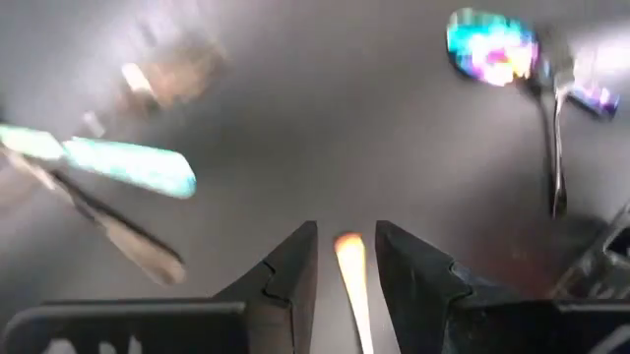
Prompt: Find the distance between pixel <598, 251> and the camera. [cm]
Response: I'd say 33.2 centimeters.

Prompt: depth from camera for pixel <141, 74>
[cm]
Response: Close to 16.5 centimeters.

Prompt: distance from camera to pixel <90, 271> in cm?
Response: The camera is 17.8 centimeters from pixel <90, 271>.

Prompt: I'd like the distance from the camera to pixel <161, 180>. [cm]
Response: 17.9 centimeters from the camera.

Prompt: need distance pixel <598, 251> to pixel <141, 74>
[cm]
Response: 44.0 centimeters

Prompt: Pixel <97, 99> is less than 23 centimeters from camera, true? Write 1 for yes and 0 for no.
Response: 1

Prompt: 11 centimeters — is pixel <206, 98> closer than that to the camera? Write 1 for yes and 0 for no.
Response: 0

